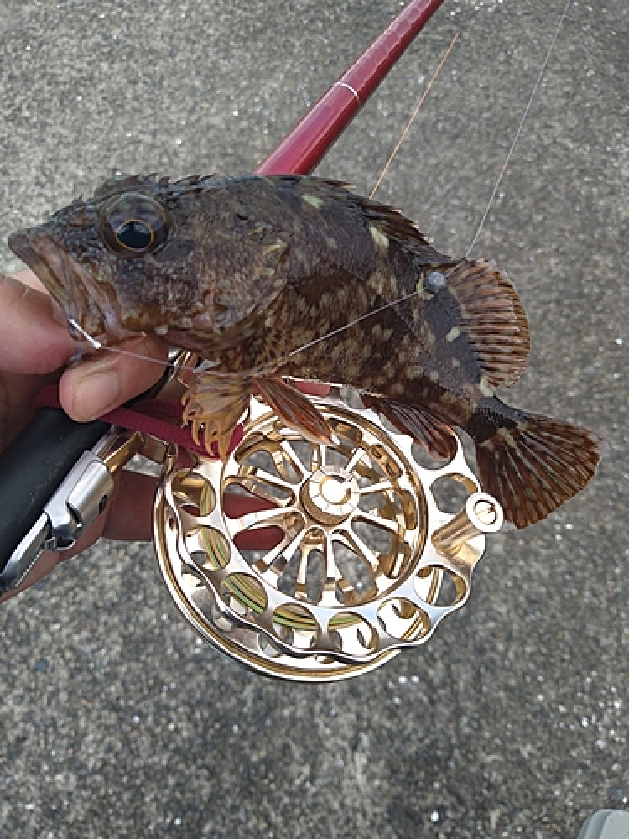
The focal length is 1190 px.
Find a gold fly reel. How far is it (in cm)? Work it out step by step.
Location: (319, 542)
Edges: (158, 552), (500, 526)
Size in pixels = sqrt((500 - 158)^2 + (552 - 526)^2) = 343 px
Real size: about 9.2 cm
Distance from the camera = focal length * real size / size in pixels = 1190 * 9.2 / 343 = 31.9 cm
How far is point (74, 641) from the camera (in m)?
0.413
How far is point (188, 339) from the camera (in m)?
0.280
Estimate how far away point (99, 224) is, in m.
0.262
